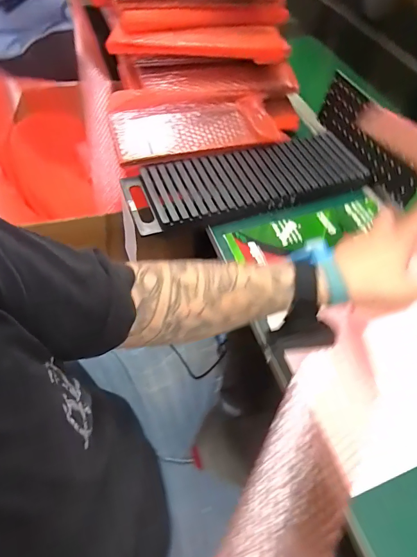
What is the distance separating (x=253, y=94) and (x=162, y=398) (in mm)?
557

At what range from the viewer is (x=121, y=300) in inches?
12.60

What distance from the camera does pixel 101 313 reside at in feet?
1.021

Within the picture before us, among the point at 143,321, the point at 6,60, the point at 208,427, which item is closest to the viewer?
the point at 143,321

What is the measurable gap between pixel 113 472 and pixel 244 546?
154 mm

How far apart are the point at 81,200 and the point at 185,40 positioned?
71.4cm

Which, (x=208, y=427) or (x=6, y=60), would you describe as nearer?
(x=208, y=427)

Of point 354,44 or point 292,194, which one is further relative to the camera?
point 354,44

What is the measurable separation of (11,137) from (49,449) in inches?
43.58

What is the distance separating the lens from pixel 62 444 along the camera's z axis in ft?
0.724

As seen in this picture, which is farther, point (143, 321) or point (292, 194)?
point (292, 194)

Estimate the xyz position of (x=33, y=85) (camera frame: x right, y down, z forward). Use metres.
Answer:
(-0.515, -0.565, 1.107)

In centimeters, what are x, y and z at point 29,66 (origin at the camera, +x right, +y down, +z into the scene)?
(-61.0, -72.0, 128.6)

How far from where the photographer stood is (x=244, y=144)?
64.9 centimetres

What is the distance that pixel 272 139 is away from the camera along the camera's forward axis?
65.9 cm

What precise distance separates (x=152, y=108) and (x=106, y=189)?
0.469 metres

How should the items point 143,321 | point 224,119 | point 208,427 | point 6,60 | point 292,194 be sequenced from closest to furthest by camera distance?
point 143,321 < point 292,194 < point 224,119 < point 208,427 < point 6,60

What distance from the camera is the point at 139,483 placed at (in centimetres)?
32.8

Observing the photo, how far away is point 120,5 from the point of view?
2.073 ft

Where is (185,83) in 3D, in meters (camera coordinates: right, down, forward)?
(-0.040, -0.348, 0.661)

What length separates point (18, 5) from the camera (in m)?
1.197

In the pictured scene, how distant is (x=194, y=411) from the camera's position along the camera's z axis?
574 mm

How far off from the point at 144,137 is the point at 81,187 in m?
0.658
